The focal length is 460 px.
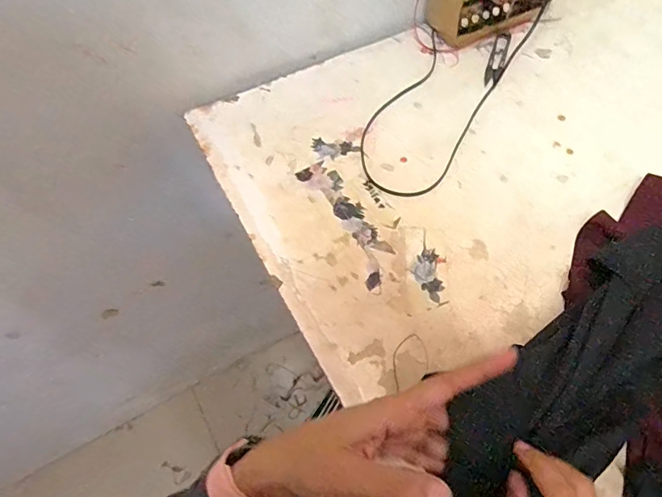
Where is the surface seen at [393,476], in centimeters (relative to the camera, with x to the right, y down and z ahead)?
(3.5, 12.4, 24.3)

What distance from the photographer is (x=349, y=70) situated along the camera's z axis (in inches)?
26.06

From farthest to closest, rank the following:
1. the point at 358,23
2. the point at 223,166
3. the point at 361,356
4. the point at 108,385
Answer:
1. the point at 108,385
2. the point at 358,23
3. the point at 223,166
4. the point at 361,356

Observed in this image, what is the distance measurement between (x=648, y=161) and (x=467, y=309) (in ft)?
1.013

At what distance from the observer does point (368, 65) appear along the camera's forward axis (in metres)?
0.663

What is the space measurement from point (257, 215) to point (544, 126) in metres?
0.376

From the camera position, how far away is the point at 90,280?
0.883m

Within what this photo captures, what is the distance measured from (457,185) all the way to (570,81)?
241mm

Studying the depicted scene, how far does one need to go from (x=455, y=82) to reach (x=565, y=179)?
0.678 feet

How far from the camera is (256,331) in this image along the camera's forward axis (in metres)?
1.189

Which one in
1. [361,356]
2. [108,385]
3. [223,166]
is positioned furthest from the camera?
[108,385]

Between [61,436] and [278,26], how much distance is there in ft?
3.400

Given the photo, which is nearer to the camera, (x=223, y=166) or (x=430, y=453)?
(x=430, y=453)

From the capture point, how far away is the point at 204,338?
1144 mm

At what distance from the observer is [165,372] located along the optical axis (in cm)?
114.6

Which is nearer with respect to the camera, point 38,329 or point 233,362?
point 38,329

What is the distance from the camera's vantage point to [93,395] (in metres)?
1.112

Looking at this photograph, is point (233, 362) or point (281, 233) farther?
point (233, 362)

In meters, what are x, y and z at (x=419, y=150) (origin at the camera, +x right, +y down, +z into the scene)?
(0.113, -0.122, 0.576)

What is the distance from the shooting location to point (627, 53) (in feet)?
2.007

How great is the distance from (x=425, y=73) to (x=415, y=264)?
30.3cm

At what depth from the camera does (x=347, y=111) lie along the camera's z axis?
615 mm

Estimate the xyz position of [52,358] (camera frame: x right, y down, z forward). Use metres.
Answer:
(-0.528, 0.216, 0.993)
